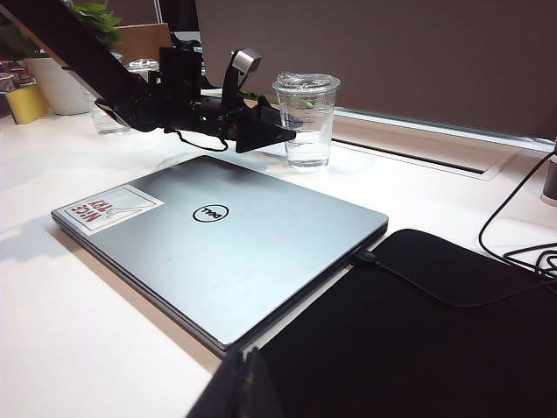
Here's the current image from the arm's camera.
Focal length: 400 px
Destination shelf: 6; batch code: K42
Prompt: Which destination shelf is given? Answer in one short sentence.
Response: The destination shelf is 6.

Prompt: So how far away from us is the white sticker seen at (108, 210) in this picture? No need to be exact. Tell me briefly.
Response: 46 cm or so.

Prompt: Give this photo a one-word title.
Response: Workspace

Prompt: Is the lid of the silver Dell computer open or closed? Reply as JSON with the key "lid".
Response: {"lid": "closed"}

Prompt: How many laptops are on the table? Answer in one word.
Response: One

